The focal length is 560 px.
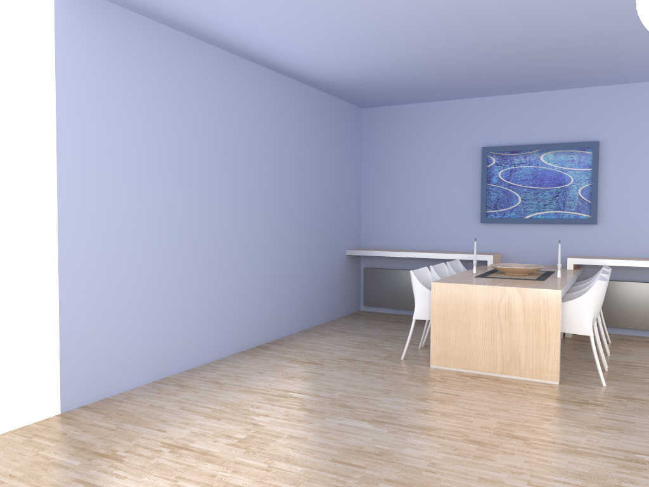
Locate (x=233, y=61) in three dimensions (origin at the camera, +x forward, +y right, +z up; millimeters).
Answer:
(5006, -810, 1623)

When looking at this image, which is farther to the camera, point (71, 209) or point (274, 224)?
point (274, 224)

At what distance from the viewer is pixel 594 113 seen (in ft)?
20.2

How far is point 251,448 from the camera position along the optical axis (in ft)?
9.96

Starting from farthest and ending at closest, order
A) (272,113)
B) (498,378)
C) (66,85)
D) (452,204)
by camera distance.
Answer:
(452,204) → (272,113) → (498,378) → (66,85)

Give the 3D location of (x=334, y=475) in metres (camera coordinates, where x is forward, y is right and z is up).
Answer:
(2.72, 0.05, -1.12)

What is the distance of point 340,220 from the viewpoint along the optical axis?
22.8 feet

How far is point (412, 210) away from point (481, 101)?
1.55 metres

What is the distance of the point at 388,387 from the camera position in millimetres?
4157

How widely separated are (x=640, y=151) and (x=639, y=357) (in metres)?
2.26

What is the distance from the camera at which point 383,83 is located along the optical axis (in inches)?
238

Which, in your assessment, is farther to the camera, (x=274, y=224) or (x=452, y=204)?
(x=452, y=204)

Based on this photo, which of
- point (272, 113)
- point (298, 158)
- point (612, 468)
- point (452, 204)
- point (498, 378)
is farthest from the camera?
point (452, 204)

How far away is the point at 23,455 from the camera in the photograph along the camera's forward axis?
293cm

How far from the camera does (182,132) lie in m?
4.46

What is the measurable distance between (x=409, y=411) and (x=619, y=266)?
12.2 ft

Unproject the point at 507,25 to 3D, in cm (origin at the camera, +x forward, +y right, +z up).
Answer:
(421, 137, 163)

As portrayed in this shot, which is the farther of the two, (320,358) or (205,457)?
(320,358)

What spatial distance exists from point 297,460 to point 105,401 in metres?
1.61

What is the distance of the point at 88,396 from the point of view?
12.3 ft

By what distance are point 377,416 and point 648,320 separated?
12.8 feet

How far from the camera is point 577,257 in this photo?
606cm

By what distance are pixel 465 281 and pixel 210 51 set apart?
290 cm
